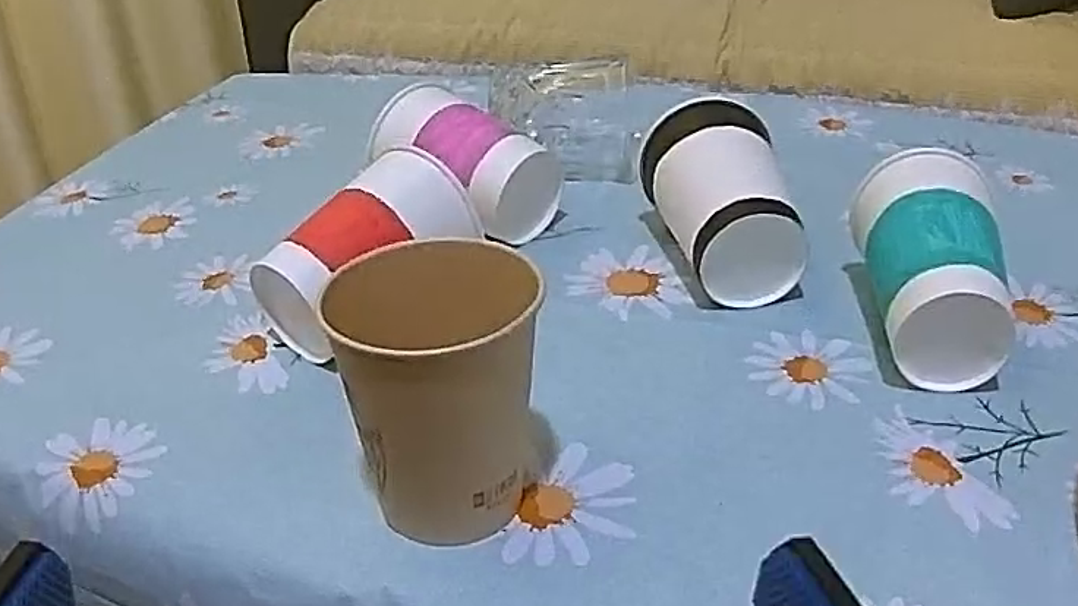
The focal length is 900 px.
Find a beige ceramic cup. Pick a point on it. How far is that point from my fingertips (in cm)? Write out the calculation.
Where the fingertips would meet: at (413, 560), depth ~ 12.9 cm
Beige ceramic cup: at (429, 321), depth ~ 30.7 cm
Ahead = object depth - fingertip depth = 30.7 - 12.9 = 17.8 cm
Right of the fingertips ~ 0.7 cm
Down from the fingertips ~ -3.3 cm
Distance = sqrt(ahead**2 + right**2 + down**2) = sqrt(17.8**2 + 0.7**2 + (-3.3)**2) = 18.1 cm
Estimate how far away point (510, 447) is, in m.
0.285
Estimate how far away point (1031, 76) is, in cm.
73.5
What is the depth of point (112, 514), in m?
0.341
